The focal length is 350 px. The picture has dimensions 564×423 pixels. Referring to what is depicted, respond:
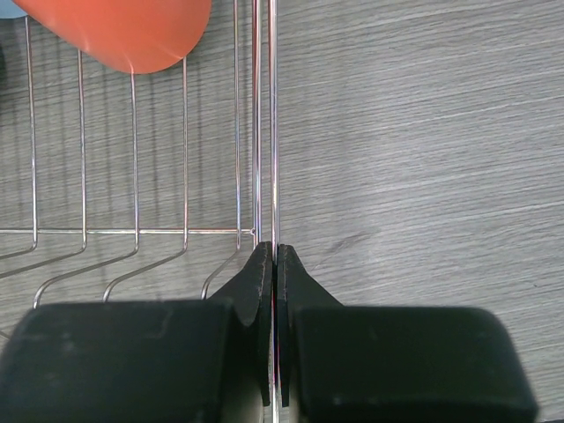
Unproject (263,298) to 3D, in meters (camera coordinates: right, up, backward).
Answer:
(-0.005, -0.022, -0.086)

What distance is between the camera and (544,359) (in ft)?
0.78

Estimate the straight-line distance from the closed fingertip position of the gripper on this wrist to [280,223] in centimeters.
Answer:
7.9

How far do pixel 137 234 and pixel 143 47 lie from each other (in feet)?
0.38

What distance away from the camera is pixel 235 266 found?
9.08 inches

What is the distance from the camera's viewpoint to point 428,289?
23.2 cm

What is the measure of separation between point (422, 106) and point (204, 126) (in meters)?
0.14

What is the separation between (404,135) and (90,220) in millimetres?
214

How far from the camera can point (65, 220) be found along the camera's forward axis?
0.23 metres

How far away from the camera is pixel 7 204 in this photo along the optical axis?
8.91 inches

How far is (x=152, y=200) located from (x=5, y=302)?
0.12m

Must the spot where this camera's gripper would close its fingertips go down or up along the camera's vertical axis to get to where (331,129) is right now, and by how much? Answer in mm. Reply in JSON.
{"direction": "up", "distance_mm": 70}

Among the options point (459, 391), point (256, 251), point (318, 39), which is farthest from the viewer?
point (318, 39)

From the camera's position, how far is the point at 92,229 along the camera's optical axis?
228mm

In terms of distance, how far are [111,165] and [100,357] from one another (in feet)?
0.72

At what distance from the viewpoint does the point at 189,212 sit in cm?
22.7

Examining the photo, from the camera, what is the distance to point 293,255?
0.13 meters

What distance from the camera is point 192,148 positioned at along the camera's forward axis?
223 millimetres

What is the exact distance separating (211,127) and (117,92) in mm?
64

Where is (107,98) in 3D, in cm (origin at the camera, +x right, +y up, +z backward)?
(-11.3, 7.3, -22.0)

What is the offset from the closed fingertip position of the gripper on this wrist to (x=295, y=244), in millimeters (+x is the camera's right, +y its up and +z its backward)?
(11, -4, -80)

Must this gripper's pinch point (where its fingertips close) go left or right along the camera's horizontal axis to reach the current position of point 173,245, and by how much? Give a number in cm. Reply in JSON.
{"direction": "left", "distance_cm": 7.0}

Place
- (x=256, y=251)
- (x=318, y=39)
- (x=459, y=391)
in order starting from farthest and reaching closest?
(x=318, y=39), (x=256, y=251), (x=459, y=391)

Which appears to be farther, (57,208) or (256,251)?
(57,208)

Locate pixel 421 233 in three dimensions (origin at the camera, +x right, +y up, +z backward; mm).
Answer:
(92, -15, -229)

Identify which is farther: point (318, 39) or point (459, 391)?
point (318, 39)

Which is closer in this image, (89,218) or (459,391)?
(459,391)
